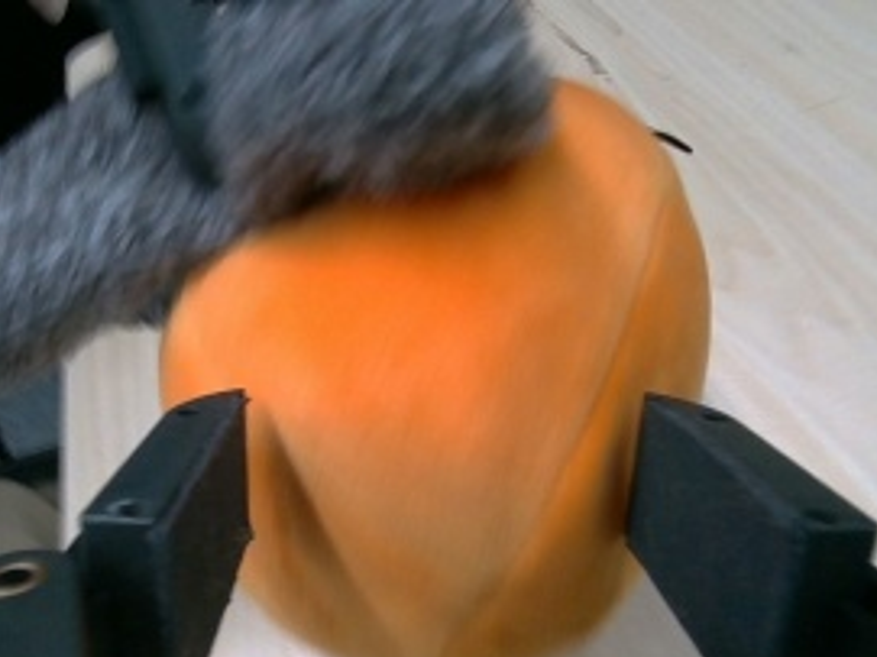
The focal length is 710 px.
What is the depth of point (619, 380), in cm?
9.7
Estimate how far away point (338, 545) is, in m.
0.119
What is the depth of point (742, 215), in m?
0.261
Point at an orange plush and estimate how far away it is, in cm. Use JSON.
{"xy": [444, 331], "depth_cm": 11.1}
